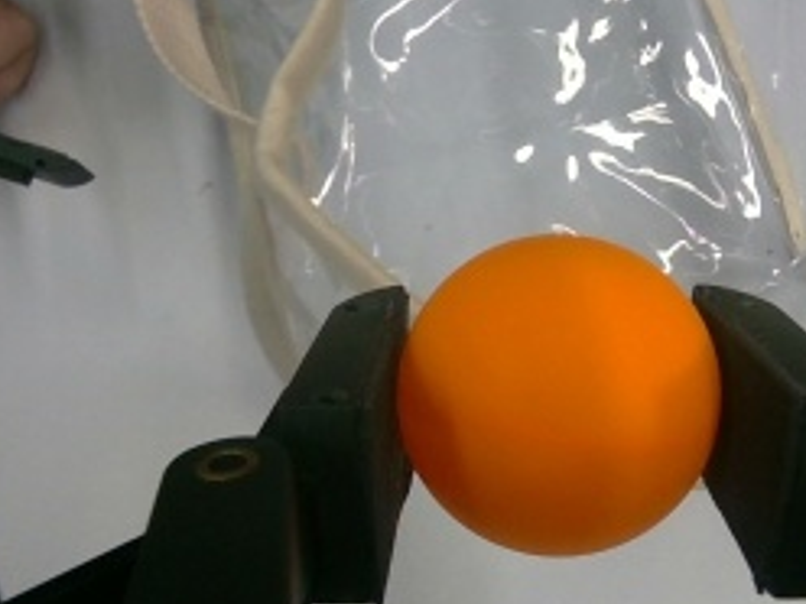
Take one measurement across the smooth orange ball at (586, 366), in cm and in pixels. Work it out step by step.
Actual size ≈ 4.4 cm
Opposite edges: (446, 507), (671, 282)
Apparent size = sqrt((671 - 446)^2 + (507 - 282)^2) = 318 px
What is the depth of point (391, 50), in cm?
34.5
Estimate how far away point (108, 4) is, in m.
0.35
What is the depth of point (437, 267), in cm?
33.3
